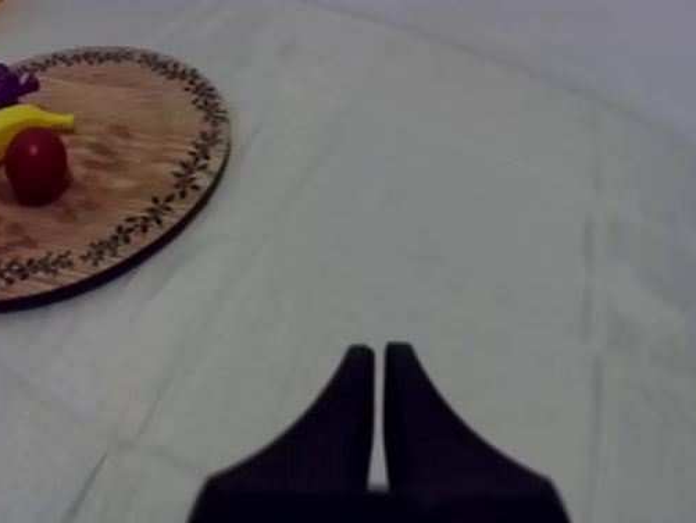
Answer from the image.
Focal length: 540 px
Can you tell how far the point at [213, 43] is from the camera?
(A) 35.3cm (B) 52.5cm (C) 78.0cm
(B) 52.5cm
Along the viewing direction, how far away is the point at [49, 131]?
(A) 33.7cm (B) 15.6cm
(A) 33.7cm
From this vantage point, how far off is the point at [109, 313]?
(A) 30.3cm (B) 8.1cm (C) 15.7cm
(A) 30.3cm
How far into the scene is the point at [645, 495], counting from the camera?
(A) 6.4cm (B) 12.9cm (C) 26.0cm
(C) 26.0cm
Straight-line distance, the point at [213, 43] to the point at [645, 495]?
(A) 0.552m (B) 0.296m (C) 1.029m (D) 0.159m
(A) 0.552m
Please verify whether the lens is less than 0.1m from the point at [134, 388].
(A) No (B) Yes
(A) No
